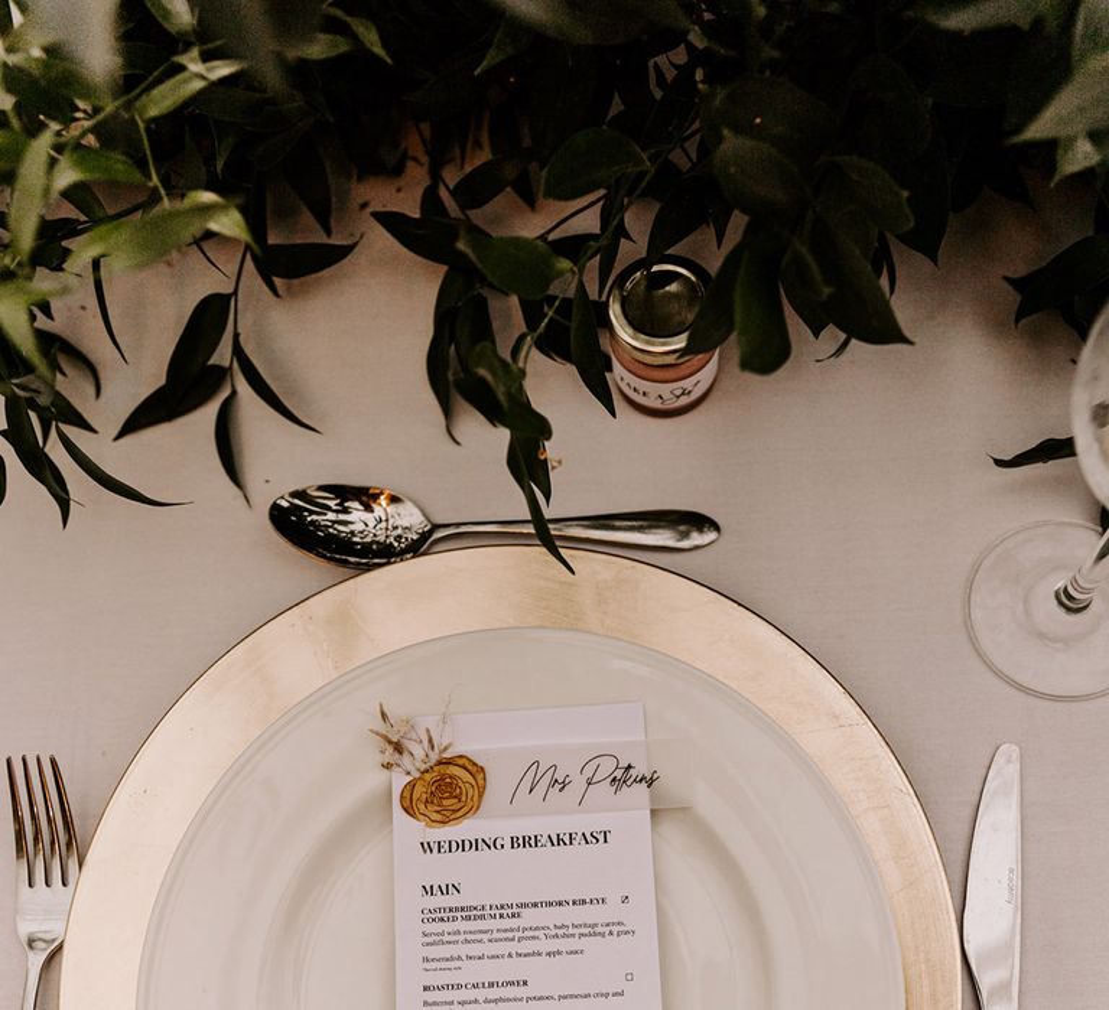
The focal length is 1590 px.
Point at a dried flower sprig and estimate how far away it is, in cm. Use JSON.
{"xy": [410, 743], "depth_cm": 57.9}
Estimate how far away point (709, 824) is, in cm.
56.7
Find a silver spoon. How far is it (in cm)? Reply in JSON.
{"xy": [409, 527], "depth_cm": 61.2}
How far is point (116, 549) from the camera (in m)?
0.627
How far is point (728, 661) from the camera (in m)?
0.576
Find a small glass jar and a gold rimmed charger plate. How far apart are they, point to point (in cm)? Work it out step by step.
Small glass jar: at (659, 335), depth ≈ 58.3 cm
Gold rimmed charger plate: at (494, 605), depth ≈ 58.8 cm
Gap across the image ≈ 11.6 cm
Depth gap = 58.8 - 58.3 = 0.5 cm
Total distance = √(gap across the image² + depth gap²) = √(11.6² + 0.5²) = 11.6 cm
